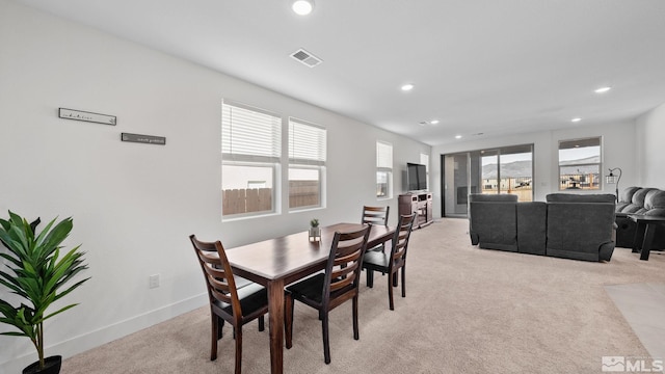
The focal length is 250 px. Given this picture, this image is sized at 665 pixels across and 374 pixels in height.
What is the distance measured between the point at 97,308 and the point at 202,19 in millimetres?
2442

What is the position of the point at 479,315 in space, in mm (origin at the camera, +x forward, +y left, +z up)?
(2377, -1380, -1205)

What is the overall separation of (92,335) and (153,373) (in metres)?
0.75

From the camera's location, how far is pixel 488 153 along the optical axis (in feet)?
26.5

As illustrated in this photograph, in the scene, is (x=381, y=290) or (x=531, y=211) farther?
(x=531, y=211)

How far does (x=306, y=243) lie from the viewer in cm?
242

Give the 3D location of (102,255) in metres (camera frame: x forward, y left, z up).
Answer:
(2.06, 1.87, -0.55)

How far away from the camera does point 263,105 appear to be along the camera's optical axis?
329 centimetres

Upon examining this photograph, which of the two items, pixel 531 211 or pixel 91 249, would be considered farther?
pixel 531 211

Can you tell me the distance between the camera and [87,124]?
2014 mm

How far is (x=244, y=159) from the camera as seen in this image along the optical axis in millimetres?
3084

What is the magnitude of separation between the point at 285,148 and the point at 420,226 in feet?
16.2

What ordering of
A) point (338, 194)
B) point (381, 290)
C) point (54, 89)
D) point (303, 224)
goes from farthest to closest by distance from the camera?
point (338, 194) → point (303, 224) → point (381, 290) → point (54, 89)

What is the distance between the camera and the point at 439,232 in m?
6.45

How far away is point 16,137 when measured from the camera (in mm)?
1734

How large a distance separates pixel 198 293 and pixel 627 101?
7.09 m

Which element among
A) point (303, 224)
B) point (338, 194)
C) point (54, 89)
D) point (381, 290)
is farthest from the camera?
point (338, 194)

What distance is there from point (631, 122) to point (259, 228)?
8.60 metres

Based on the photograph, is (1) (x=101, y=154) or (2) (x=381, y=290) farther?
(2) (x=381, y=290)

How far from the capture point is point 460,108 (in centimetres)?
450

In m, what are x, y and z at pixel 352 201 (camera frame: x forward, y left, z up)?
(4.89, -0.39, -0.27)

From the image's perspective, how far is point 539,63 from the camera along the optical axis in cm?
282

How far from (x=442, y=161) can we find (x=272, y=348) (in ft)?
28.5
